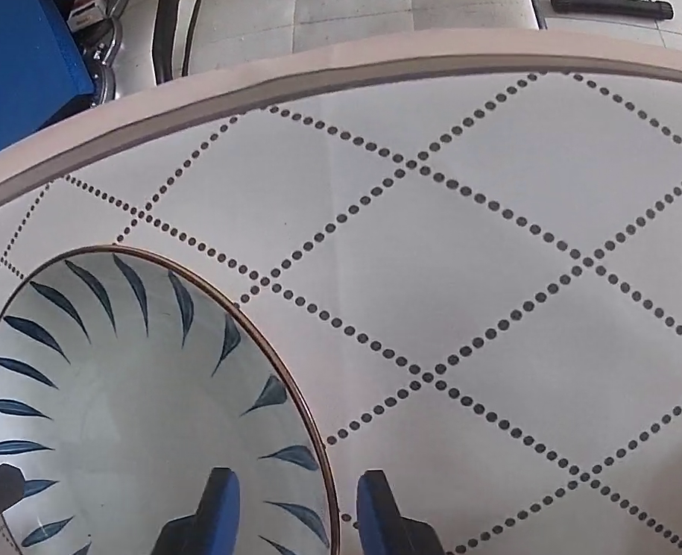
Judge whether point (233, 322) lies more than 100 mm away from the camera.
Yes.
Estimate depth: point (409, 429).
Maybe 14.1 cm.
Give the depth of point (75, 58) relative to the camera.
Maybe 53.2 cm.
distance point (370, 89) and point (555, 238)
Straight line: 7.7 cm.
